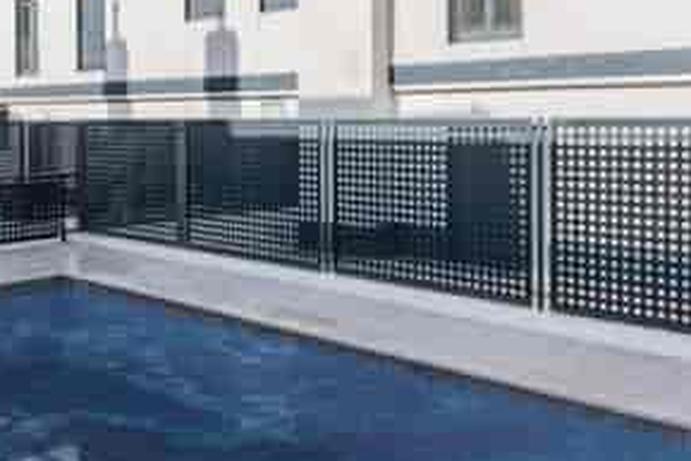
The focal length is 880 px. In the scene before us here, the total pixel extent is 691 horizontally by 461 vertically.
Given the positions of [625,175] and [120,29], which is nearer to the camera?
[625,175]

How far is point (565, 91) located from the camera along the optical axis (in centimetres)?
1038

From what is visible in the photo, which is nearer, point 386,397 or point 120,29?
point 386,397

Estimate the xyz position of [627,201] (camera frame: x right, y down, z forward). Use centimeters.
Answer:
(227, -26, 723)

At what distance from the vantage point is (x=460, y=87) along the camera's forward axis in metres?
11.3

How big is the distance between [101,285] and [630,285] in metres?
5.42

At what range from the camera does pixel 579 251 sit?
7.63 meters

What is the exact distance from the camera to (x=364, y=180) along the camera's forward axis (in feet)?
29.9

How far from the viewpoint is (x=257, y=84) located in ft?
45.5

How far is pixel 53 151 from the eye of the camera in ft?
41.5

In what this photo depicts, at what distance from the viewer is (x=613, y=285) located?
742 centimetres

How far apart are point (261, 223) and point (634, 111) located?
4401 mm

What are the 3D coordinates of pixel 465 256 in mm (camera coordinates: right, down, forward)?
(1116, 221, 8418)

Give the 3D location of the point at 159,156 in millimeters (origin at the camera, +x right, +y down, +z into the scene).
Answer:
(-2461, -990, 11371)

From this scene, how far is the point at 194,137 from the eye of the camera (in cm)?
1086

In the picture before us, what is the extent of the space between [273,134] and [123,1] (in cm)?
779

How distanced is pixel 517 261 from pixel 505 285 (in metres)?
0.26

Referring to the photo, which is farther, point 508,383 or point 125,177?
point 125,177

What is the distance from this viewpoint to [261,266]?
10.2m

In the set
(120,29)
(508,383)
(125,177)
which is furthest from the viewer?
(120,29)

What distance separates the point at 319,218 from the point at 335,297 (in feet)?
3.78

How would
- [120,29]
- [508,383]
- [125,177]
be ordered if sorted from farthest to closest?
1. [120,29]
2. [125,177]
3. [508,383]

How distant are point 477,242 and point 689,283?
198 centimetres
